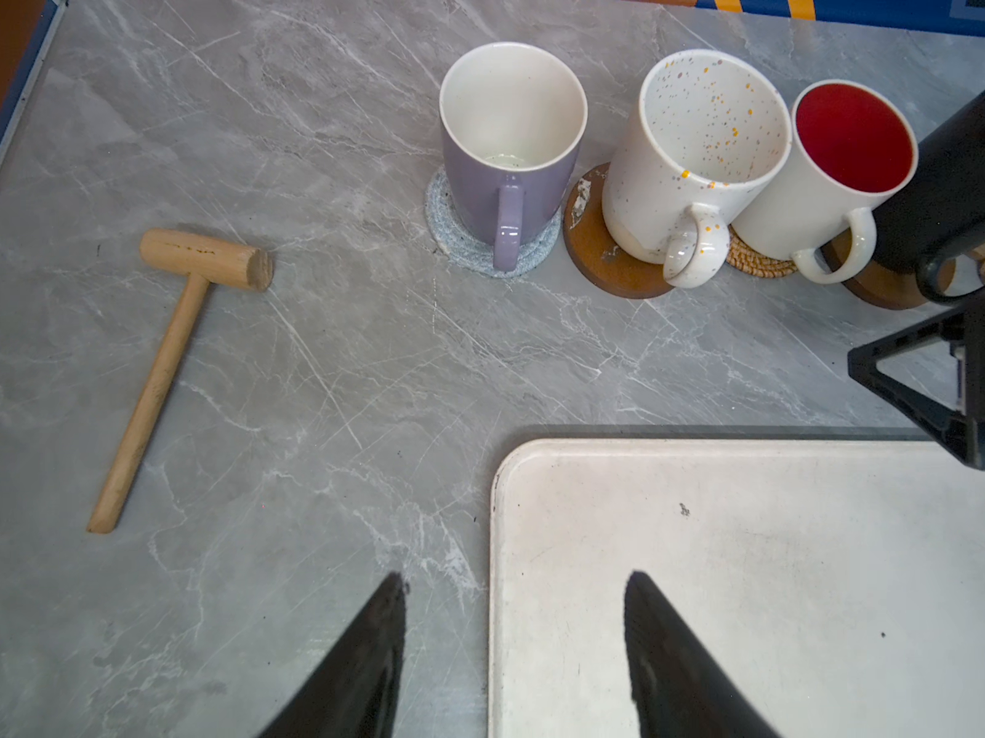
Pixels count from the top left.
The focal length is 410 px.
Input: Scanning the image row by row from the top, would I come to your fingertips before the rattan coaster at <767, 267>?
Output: No.
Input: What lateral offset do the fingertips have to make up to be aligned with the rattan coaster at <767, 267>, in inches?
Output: Right: 7.8 inches.
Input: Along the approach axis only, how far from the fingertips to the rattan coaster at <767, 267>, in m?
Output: 0.263 metres.
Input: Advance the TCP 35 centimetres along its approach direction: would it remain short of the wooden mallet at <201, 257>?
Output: No.
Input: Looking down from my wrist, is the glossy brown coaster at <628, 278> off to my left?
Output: No.
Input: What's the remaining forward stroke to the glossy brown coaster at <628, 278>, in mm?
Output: 239 millimetres.
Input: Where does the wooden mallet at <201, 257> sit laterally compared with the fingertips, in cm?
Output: Left: 20.6 centimetres.
